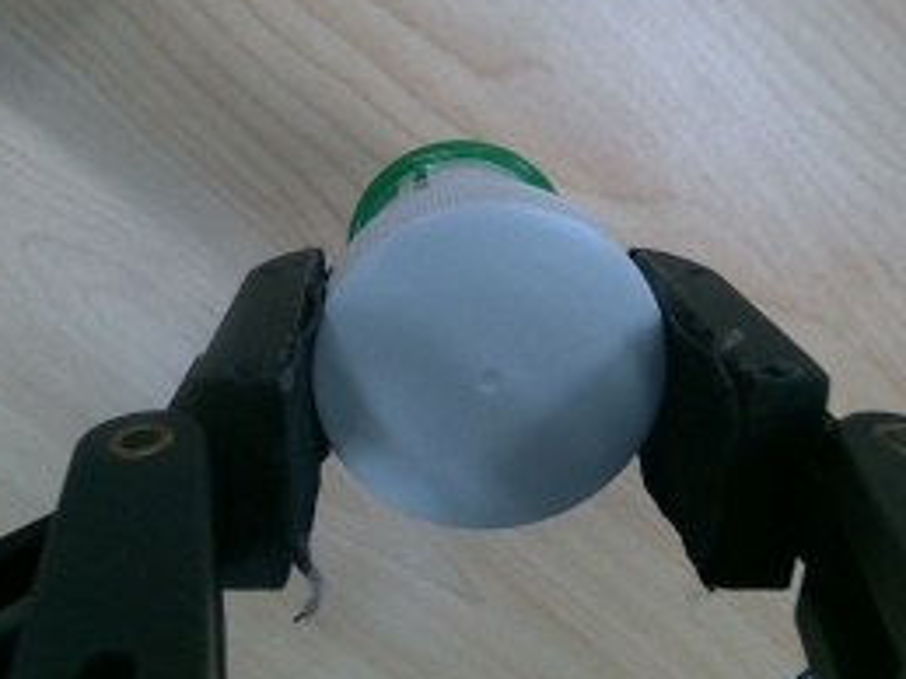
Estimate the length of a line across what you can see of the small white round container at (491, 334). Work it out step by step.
Actual size ≈ 4.0 cm
Edge pixels: (329, 283), (656, 406)
Size in the image = √((656 - 329)² + (406 - 283)²) = 349 px
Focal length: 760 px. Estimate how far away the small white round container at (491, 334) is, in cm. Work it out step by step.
Depth = focal length × actual size / size in the image = 760 × 4.0 / 349 = 8.7 cm
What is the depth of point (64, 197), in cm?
20.6
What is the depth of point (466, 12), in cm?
19.1
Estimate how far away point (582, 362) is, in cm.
8.5
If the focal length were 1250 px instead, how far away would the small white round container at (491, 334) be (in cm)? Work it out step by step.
Depth = focal length × actual size / size in the image = 1250 × 4.0 / 349 = 14.3 cm
